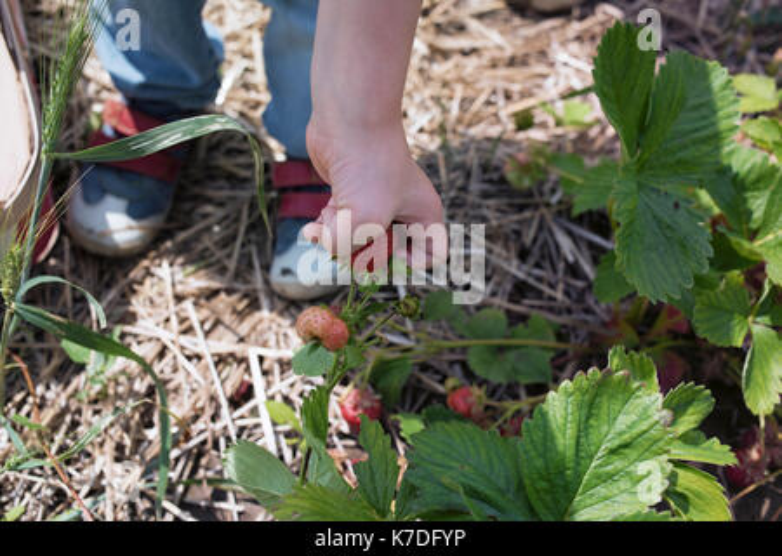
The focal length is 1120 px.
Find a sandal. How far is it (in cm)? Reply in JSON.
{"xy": [124, 190], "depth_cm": 86.0}
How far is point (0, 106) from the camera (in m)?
0.694
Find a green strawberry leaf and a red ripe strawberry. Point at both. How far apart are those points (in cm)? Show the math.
Green strawberry leaf: at (595, 449), depth ≈ 54.5 cm
Red ripe strawberry: at (322, 329), depth ≈ 57.3 cm
Offset across the image ≈ 14.6 cm
Depth offset = 57.3 − 54.5 = 2.8 cm
Straight-line distance = √(offset across the image² + depth offset²) = √(14.6² + 2.8²) = 14.9 cm
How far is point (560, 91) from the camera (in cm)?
96.8
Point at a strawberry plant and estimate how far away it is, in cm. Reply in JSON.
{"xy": [515, 473], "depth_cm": 56.2}
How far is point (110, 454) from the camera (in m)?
0.740
